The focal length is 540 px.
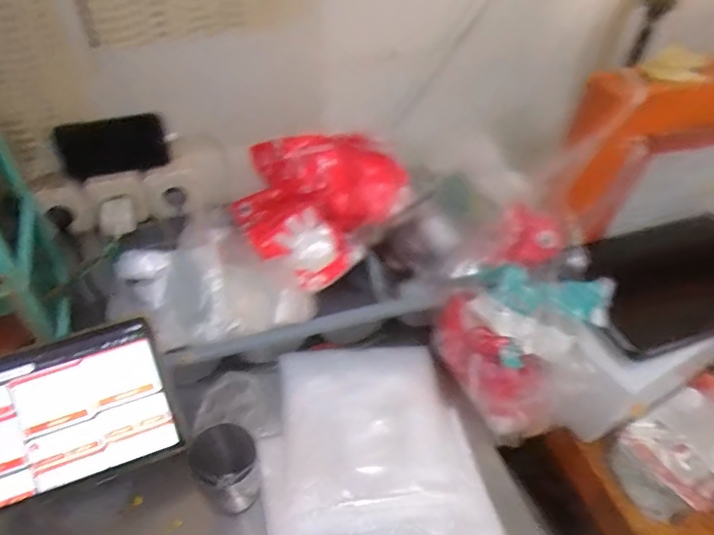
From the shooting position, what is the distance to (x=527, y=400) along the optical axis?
64.5 cm

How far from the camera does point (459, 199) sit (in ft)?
3.079

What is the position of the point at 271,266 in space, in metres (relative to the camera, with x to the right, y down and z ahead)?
(-0.125, -0.001, 0.775)

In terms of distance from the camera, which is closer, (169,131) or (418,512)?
(418,512)

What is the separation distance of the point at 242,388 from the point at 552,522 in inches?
34.58

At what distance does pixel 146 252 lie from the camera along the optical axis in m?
0.769

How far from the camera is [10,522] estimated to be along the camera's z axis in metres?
0.595

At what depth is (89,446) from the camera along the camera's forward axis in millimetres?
582

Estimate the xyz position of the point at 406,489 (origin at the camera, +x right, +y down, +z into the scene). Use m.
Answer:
(0.058, 0.265, 0.632)

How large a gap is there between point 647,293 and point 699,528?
303 millimetres

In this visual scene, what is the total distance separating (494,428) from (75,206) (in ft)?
2.213

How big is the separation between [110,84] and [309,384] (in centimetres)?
49.6

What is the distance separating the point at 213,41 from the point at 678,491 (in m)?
0.824

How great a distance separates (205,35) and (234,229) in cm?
27.4

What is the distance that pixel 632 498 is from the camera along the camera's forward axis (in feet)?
2.159

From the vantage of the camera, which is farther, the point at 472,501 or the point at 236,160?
the point at 236,160

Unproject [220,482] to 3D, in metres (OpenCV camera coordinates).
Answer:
(-0.153, 0.241, 0.577)

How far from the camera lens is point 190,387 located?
27.59 inches

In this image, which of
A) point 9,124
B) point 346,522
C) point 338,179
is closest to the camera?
point 346,522

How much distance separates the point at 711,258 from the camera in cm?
74.3

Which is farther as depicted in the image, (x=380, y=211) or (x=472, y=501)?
(x=380, y=211)

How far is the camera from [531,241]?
0.653 meters

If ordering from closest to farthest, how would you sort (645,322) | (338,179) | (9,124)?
(9,124), (645,322), (338,179)
